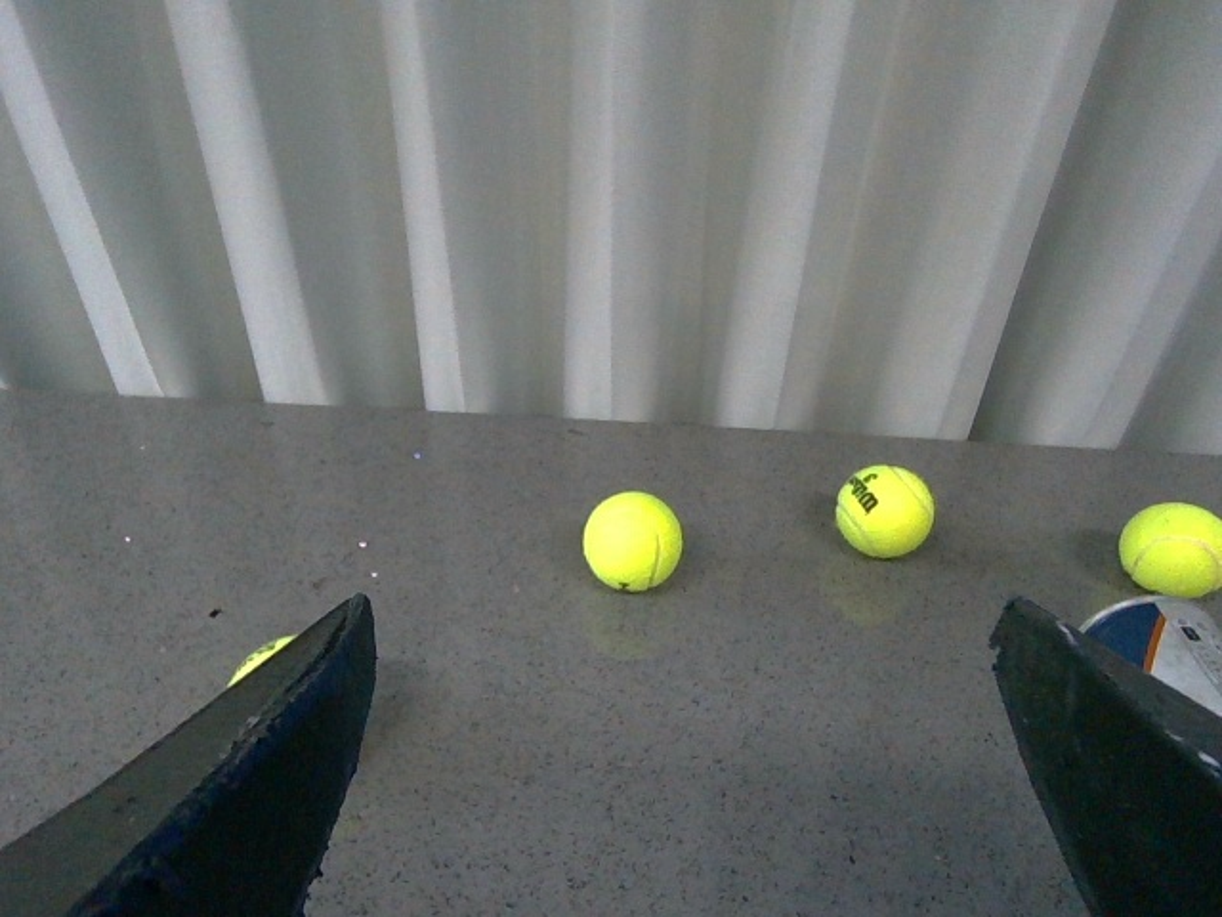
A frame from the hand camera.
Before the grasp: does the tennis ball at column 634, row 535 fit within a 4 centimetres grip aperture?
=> No
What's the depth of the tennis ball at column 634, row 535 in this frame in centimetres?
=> Roughly 49.7 centimetres
